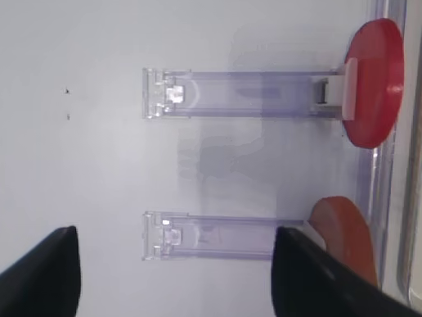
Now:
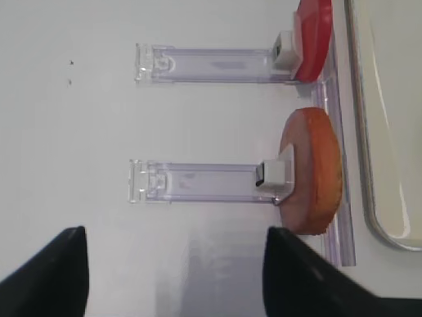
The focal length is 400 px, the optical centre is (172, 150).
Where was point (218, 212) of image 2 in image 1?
[239, 270]
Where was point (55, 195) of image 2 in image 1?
hidden
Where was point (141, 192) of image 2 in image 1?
[156, 248]
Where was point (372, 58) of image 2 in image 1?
out of view
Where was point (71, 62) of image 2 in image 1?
[66, 90]
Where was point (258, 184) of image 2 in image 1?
hidden
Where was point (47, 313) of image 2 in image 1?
on the gripper
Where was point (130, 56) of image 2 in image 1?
[136, 82]
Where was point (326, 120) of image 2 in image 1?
[373, 252]
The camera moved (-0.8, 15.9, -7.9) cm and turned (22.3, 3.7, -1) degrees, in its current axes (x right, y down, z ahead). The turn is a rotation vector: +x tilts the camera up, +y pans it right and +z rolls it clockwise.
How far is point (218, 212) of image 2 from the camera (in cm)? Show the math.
Same point in image 1: (239, 270)
Lens distortion: small
Corrected for the turn = (239, 270) rotated by (-22.3, -3.7, 1) degrees = (221, 473)
Parallax in y = 473 − 212 = 261 px
Pixels from centre = 473 − 150 = 323 px
Depth = (focal length × move down − pixels from centre × move ahead) / parallax = (400 × 15.9 − 323 × (-7.9)) / 261 = (6360 − (-2551.7)) / 261 = 8911.7 / 261 = 34.1 cm
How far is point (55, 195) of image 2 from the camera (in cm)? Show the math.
Same point in image 1: hidden, so can't triangulate
Estimated depth ≈ 34.9 cm
